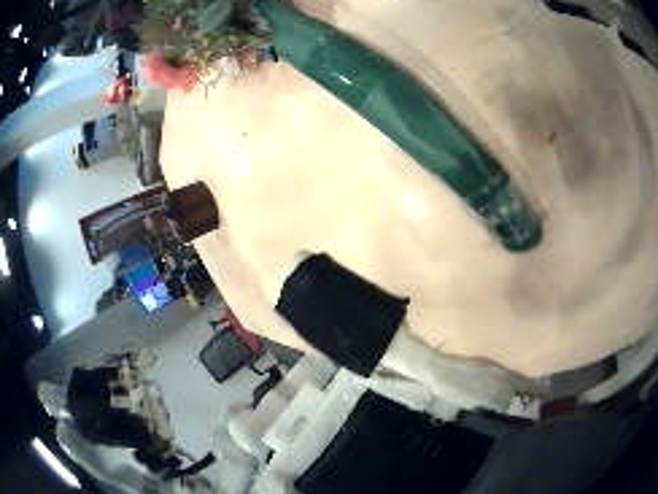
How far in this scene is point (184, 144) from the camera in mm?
383

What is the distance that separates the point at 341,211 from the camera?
0.680 ft

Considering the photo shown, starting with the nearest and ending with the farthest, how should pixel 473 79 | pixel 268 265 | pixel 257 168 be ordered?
1. pixel 473 79
2. pixel 257 168
3. pixel 268 265

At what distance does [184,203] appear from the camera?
1.134ft

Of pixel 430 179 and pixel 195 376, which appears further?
pixel 195 376

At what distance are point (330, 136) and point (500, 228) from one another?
0.156m

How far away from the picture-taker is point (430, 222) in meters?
0.157

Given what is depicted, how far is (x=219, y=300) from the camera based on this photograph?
8.230 ft

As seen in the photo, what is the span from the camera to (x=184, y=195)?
35.0cm

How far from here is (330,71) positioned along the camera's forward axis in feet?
0.301

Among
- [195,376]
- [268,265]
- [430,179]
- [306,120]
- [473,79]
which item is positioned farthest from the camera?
[195,376]

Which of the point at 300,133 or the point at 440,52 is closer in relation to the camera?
the point at 440,52

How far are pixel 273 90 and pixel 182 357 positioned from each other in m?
2.740

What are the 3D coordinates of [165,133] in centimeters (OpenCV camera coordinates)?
(-50.5, -32.4, 45.2)

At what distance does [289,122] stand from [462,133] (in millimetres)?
168

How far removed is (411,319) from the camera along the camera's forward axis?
0.223m

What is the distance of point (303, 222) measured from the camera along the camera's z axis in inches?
9.88

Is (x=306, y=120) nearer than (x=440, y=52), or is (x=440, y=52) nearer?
(x=440, y=52)

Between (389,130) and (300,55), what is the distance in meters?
0.075

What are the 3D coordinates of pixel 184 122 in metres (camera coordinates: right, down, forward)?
(-0.330, -0.265, 0.342)

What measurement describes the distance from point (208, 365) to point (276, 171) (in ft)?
7.830

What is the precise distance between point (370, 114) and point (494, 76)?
0.299 ft

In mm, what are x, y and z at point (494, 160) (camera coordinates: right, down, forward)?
(98, -47, 91)
